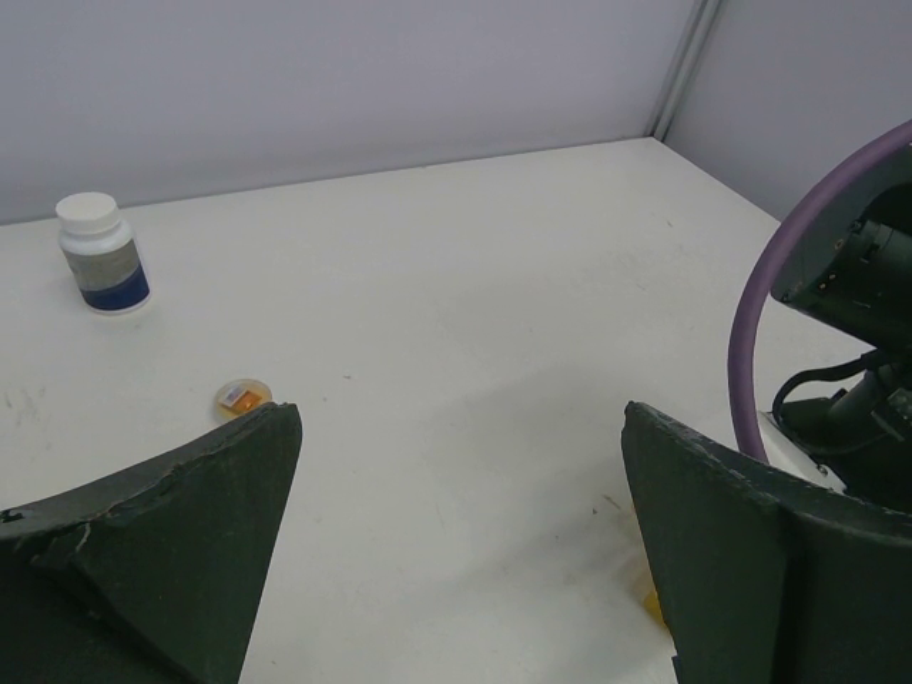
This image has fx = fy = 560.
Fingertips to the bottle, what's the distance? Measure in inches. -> approx. 15.0 in
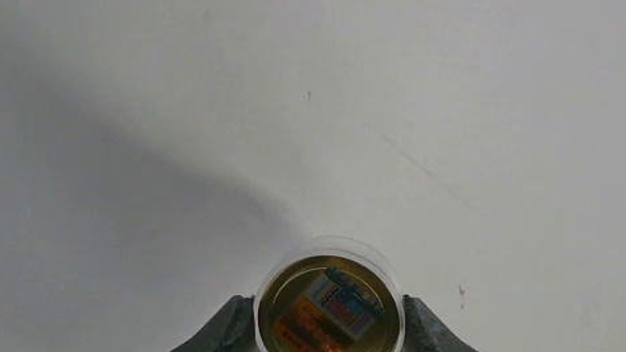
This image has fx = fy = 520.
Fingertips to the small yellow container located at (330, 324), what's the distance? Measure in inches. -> approx. 0.6 in
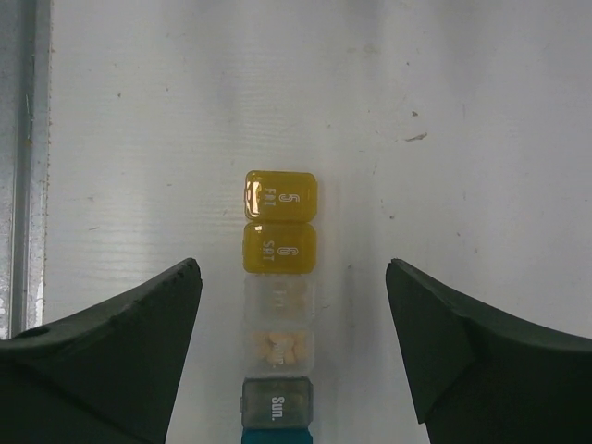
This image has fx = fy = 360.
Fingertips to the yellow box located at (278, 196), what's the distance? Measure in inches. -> approx. 2.5 in
